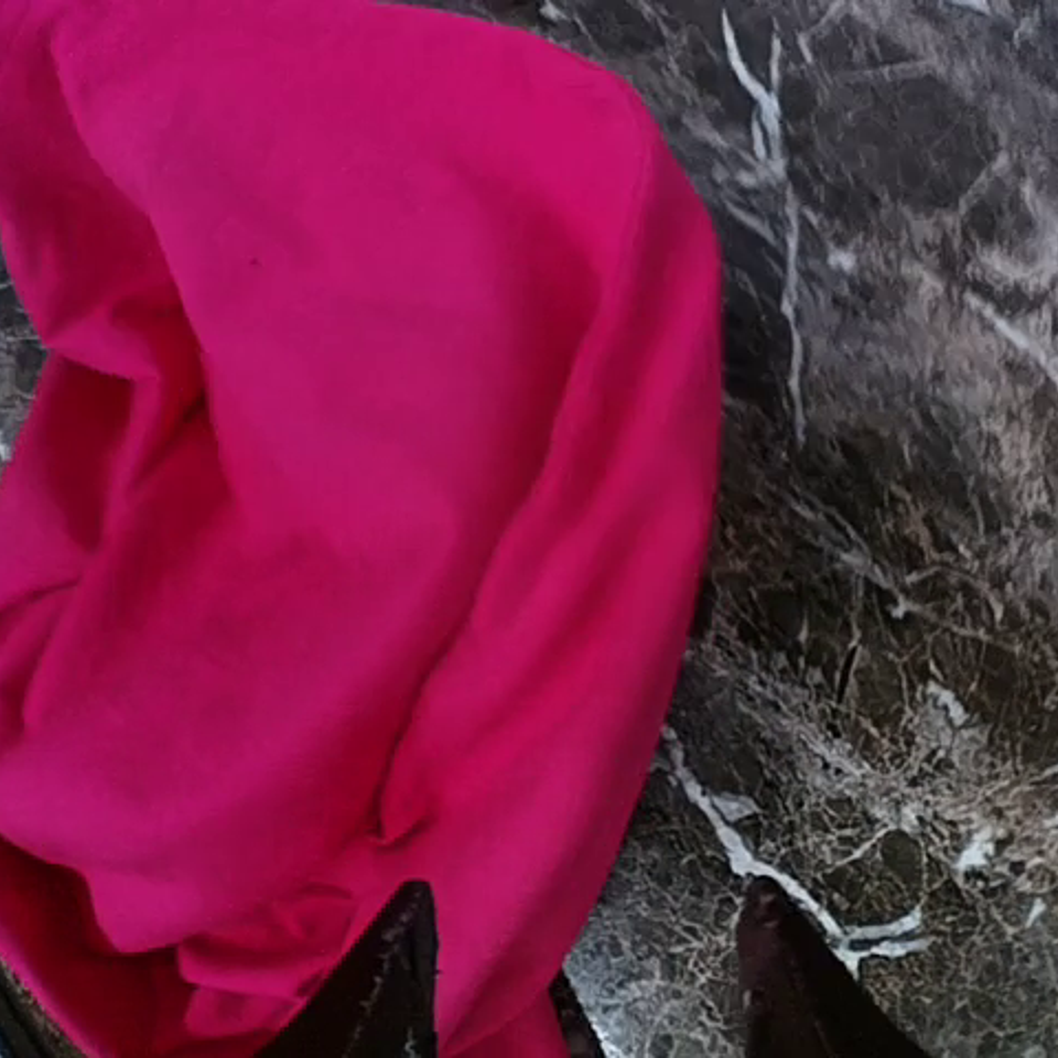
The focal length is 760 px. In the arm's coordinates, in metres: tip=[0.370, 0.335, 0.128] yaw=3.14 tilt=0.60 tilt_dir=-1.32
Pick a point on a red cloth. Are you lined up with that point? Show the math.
Red cloth: pixel (329, 567)
Where the gripper would land if lowered vertically: (661, 765)
Offset right in the image ≈ -0.079 m
Offset up in the image ≈ 0.055 m
Image right, in the arm's axes = (cos(yaw), sin(yaw)) = (cos(3.14), sin(3.14)) = (-1.000, 0.002)
Image up, in the arm's axes = (-sin(yaw), cos(yaw)) = (-0.002, -1.000)
Move = offset right × image right + offset up × image up = -0.079 × (-1.000, 0.002) + 0.055 × (-0.002, -1.000) = (0.079, -0.055) m
New position = tip + move = (0.370, 0.335) + (0.079, -0.055) = (0.449, 0.280) m
Length of the move = √(0.079² + (-0.055)²) = 0.096 m
Lined up (within 0.02 m)? 0.096 ≥ 0.02, so no
